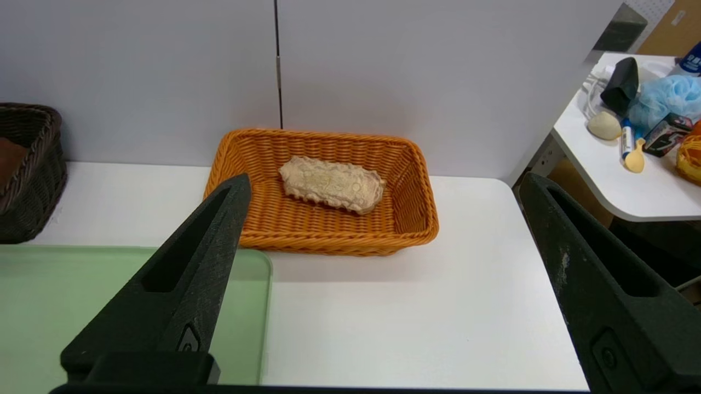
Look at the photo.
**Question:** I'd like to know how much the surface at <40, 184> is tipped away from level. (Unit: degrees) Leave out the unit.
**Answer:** 73

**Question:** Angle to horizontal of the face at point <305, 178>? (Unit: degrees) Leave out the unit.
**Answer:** 32

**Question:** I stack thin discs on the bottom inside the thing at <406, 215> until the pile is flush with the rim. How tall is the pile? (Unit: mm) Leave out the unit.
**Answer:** 78

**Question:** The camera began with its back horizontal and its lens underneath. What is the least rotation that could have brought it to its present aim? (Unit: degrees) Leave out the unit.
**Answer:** 41

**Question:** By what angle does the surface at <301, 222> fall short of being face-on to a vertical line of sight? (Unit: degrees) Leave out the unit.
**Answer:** 6

